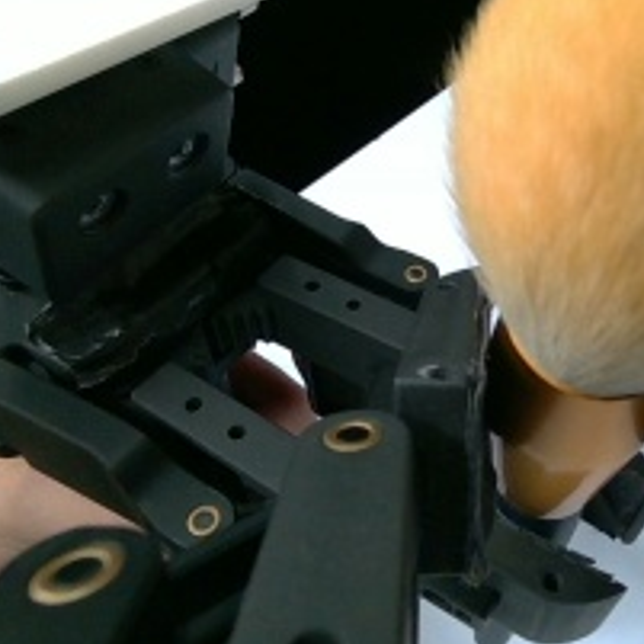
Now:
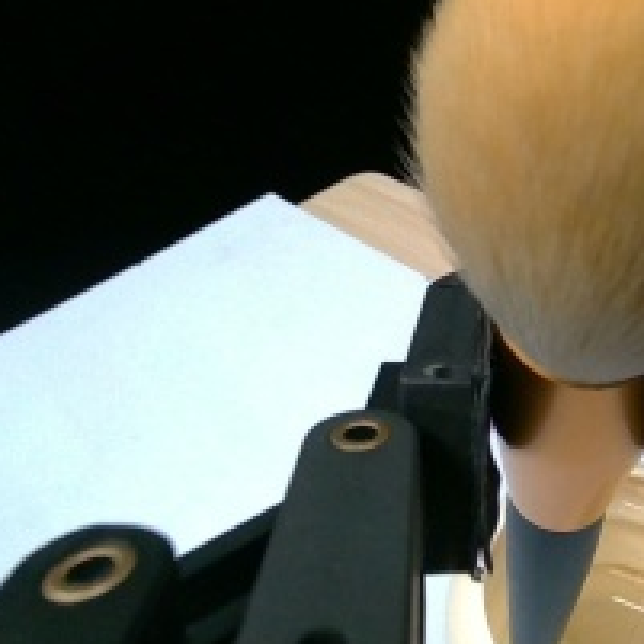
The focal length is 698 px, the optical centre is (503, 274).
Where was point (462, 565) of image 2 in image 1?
on the gripper
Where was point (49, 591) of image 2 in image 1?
on the gripper
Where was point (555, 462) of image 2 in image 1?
moved
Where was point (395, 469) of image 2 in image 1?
on the gripper
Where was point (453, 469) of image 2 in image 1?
on the gripper
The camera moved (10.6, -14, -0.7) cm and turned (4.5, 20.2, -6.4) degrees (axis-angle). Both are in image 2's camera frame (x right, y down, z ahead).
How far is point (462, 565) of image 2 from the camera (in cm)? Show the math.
Match in image 1: it moves with the camera, so can't triangulate
Estimated depth ≈ 7.8 cm
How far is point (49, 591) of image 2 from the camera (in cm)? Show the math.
Match in image 1: it moves with the camera, so can't triangulate
Estimated depth ≈ 5.2 cm
